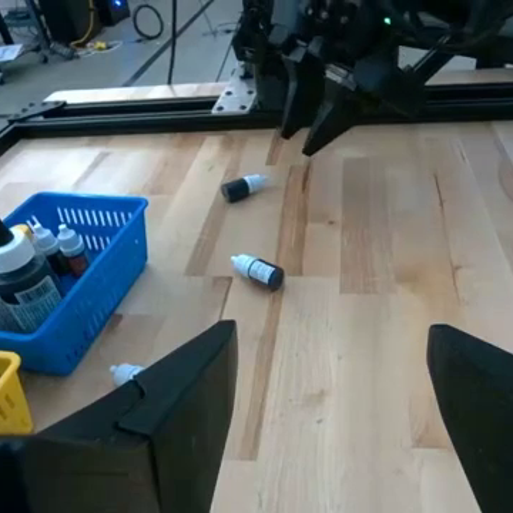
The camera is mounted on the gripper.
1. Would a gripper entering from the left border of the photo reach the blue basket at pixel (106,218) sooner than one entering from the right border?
Yes.
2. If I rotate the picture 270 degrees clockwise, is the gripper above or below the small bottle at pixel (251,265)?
Above.
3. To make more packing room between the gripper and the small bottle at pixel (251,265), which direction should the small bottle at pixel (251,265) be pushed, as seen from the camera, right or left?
Left.
